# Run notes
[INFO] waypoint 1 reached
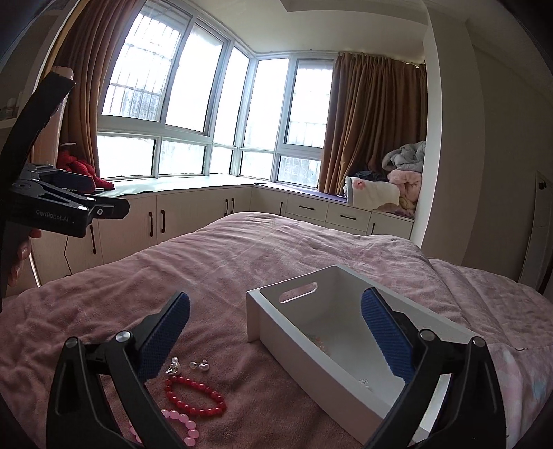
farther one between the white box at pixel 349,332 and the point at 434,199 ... point at 434,199
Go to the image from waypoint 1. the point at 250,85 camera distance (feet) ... 8
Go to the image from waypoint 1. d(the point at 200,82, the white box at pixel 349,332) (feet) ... 8
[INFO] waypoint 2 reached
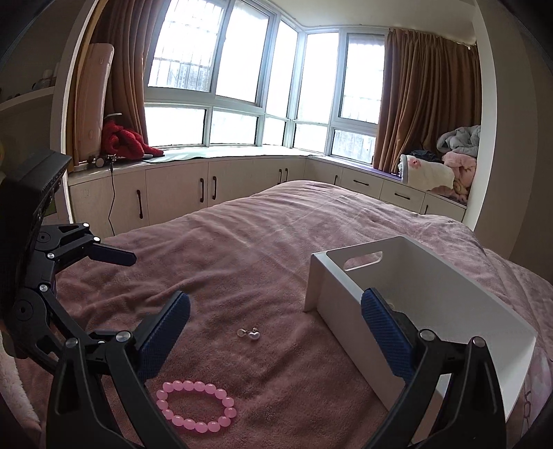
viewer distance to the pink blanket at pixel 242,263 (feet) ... 1
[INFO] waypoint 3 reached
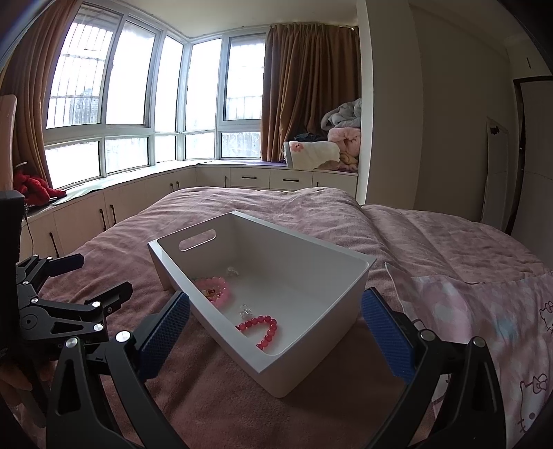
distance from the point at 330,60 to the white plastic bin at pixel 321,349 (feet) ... 8
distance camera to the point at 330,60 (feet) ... 5
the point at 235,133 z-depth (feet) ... 7
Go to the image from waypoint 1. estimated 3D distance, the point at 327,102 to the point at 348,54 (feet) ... 2
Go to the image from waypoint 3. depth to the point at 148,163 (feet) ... 6
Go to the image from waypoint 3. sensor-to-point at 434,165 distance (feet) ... 4
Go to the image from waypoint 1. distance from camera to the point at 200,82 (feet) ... 5
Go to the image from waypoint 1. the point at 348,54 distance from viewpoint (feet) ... 5
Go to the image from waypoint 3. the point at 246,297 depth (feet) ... 1
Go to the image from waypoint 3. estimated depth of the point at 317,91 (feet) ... 6
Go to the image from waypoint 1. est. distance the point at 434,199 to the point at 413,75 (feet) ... 5
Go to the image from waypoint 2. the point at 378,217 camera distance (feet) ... 2
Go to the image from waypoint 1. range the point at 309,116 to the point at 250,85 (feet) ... 3
